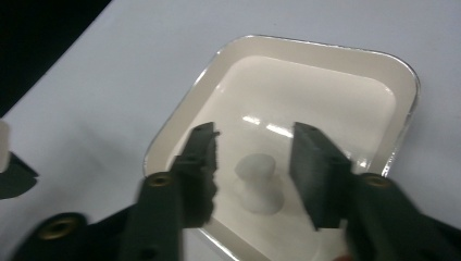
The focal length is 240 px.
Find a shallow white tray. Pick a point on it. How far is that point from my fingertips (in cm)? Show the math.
Where the fingertips would meet: pixel (248, 144), depth ≈ 11.2 cm
Shallow white tray: pixel (275, 82), depth ≈ 19.1 cm
Forward = object depth − fingertip depth = 19.1 − 11.2 = 7.9 cm
Right of the fingertips ≈ 2.8 cm
Down from the fingertips ≈ -4.5 cm
Straight-line distance = √(forward² + right² + down²) = √(7.9² + 2.8² + (-4.5)²) = 9.5 cm
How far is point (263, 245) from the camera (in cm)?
13.8
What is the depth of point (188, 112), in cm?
20.2
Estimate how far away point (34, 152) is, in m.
0.29
